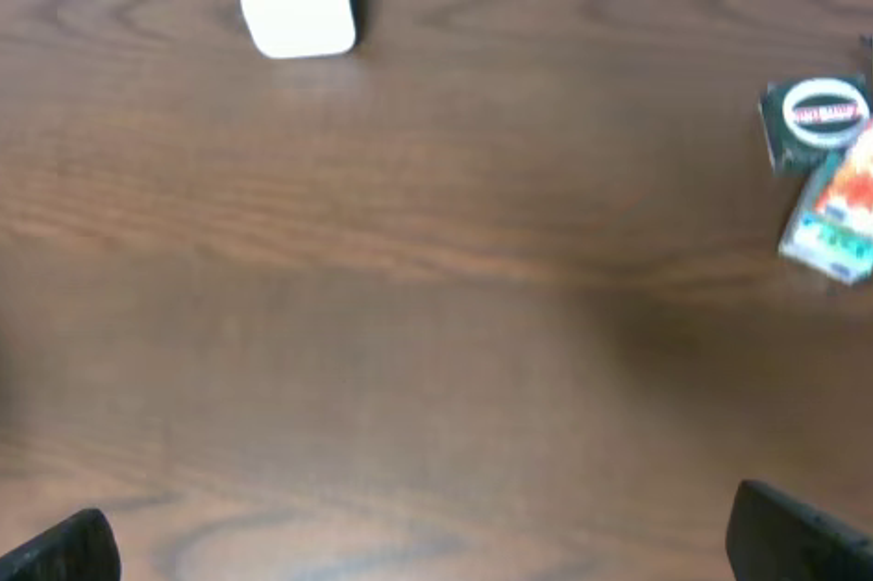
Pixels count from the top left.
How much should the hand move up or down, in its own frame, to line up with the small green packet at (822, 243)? Move the gripper 0.038 meters down.
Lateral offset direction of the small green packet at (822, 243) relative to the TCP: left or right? Right, as far as I can tell.
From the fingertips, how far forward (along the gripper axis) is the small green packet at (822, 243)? 0.307 meters.
